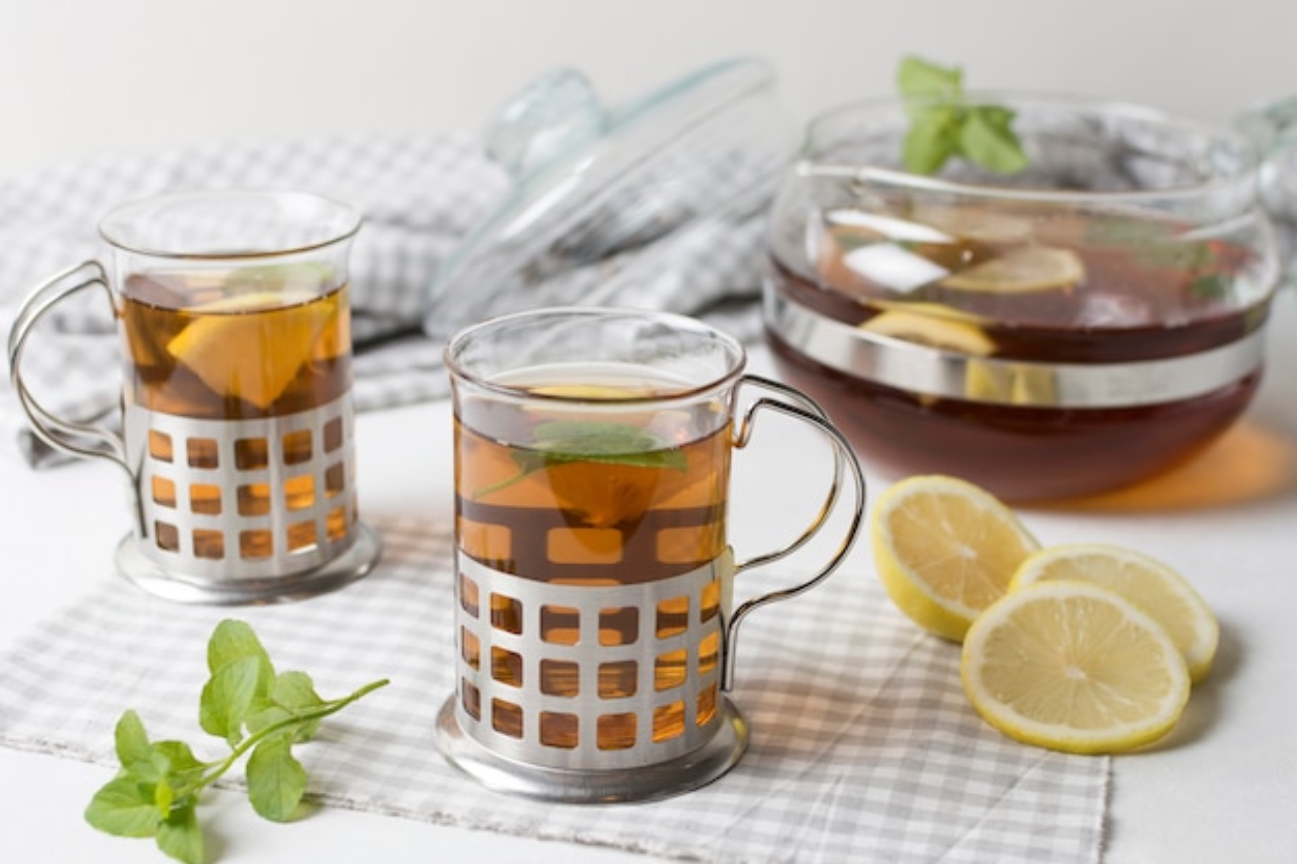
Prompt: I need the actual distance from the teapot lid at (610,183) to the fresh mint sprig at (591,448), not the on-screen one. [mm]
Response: Roughly 298 mm in a straight line.

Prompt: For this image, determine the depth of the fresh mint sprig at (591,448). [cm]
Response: Roughly 66.8 cm.

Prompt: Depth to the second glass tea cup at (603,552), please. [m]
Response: About 0.675 m from the camera.

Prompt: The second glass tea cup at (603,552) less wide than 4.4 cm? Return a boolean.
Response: false

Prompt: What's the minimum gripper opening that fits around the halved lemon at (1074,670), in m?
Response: About 0.058 m.

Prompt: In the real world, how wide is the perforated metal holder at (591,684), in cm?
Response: It's about 6.2 cm across.

